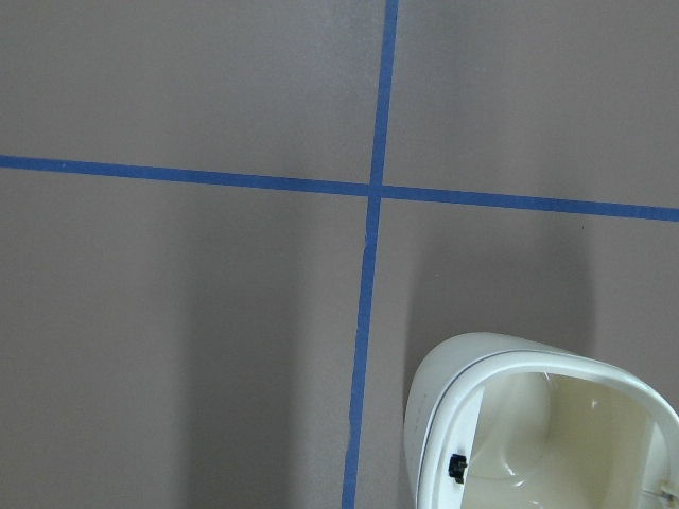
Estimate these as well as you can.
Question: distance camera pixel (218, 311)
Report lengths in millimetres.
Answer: 394 millimetres

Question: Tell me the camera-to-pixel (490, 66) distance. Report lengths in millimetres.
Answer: 393 millimetres

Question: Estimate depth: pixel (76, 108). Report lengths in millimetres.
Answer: 402 millimetres

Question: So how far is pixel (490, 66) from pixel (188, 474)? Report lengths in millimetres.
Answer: 407 millimetres

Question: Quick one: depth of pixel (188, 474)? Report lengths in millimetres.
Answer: 391 millimetres

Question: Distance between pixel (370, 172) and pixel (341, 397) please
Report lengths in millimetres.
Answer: 181 millimetres

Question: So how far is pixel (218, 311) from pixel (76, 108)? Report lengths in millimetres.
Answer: 204 millimetres

